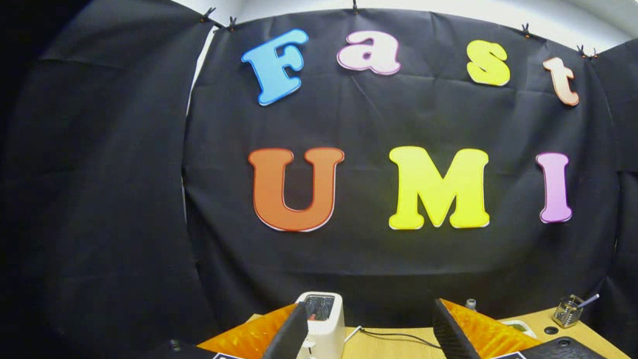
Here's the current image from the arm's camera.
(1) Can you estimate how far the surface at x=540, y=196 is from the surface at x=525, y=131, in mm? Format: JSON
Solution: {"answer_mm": 267}
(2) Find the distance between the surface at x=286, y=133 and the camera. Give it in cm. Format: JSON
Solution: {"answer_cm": 79.0}
